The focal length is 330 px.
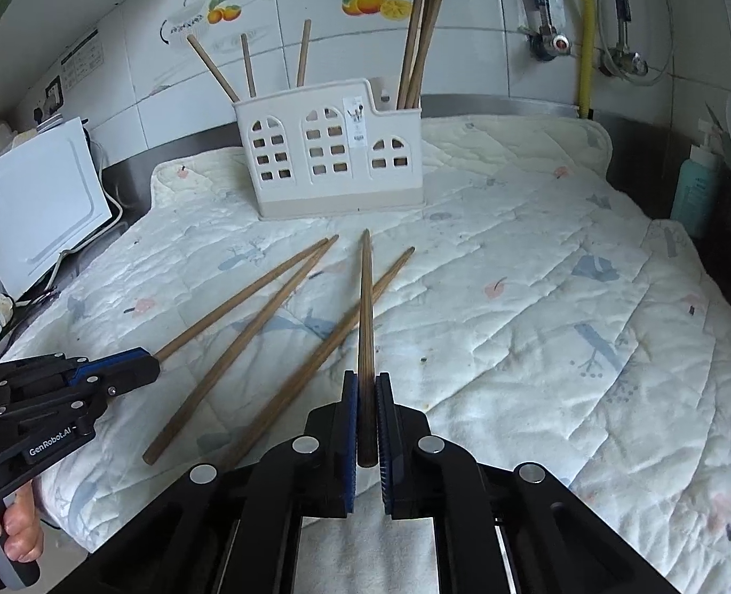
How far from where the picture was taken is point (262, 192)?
344 mm

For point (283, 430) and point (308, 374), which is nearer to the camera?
point (283, 430)

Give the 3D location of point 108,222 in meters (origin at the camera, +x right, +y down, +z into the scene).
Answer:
(-0.537, -0.157, 0.520)

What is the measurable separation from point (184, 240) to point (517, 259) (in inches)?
14.07

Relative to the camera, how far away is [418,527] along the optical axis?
104mm

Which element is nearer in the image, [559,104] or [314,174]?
[314,174]

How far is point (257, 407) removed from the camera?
0.526 ft

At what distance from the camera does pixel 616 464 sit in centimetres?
10.3

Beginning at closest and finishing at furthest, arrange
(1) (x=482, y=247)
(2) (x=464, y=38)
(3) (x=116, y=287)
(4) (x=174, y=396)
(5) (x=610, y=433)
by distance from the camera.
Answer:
1. (5) (x=610, y=433)
2. (4) (x=174, y=396)
3. (1) (x=482, y=247)
4. (3) (x=116, y=287)
5. (2) (x=464, y=38)

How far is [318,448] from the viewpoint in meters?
0.07

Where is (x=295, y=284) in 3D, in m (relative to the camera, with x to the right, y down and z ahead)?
(-0.053, -0.009, 0.245)

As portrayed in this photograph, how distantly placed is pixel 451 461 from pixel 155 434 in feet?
0.54

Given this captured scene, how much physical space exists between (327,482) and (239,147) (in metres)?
0.53

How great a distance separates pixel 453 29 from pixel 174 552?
54.4 cm

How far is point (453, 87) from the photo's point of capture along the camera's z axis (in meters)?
0.39

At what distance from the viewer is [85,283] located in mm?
309

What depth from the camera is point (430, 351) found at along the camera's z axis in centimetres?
17.8

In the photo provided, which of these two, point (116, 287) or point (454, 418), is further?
point (116, 287)

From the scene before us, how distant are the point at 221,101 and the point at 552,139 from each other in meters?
0.53

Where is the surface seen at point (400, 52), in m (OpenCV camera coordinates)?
(0.052, -0.350, 0.372)

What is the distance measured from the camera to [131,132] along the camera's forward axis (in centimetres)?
48.1

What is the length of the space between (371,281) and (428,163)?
30.4 cm

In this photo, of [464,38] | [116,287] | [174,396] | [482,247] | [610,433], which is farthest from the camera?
[464,38]
